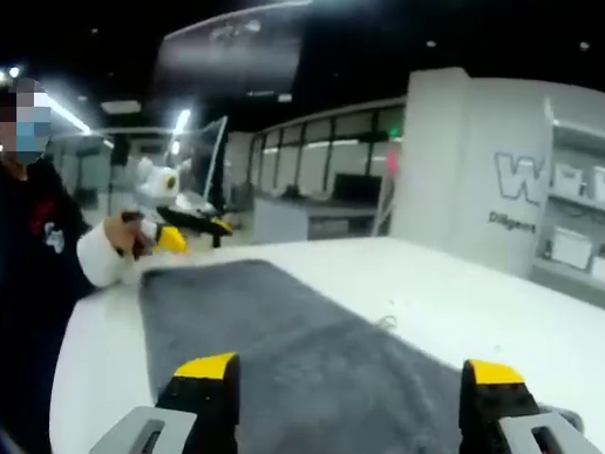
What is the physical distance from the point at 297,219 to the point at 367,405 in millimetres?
2184

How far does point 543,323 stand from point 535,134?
237.1 cm

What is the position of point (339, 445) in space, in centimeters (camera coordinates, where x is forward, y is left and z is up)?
(15.1, -2.3, -18.6)

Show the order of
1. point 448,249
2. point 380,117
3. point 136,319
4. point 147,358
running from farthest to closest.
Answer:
point 380,117 → point 448,249 → point 136,319 → point 147,358

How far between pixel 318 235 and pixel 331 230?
0.17 metres

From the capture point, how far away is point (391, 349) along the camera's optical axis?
0.30 m

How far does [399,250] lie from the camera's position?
0.90 m

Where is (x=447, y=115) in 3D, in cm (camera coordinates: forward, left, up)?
(216.2, -149.5, 125.2)

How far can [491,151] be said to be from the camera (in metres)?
1.90

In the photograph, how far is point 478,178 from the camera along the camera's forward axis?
203.5 cm

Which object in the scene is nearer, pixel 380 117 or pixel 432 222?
pixel 432 222

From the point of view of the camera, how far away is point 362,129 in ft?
12.68

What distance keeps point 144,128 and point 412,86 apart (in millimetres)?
4614

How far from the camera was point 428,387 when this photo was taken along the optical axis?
0.21 meters

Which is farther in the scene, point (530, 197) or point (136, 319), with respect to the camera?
point (530, 197)

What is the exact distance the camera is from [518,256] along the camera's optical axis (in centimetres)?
171.1

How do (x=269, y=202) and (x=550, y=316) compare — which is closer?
(x=550, y=316)

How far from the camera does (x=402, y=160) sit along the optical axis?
2.60 m

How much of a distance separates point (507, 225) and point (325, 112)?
12.330 feet

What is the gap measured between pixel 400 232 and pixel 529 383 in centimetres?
262.9

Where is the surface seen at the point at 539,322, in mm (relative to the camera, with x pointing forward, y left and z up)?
(333, -523, -207)

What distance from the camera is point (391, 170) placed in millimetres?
2647

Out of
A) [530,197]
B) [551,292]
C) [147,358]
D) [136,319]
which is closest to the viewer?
[147,358]
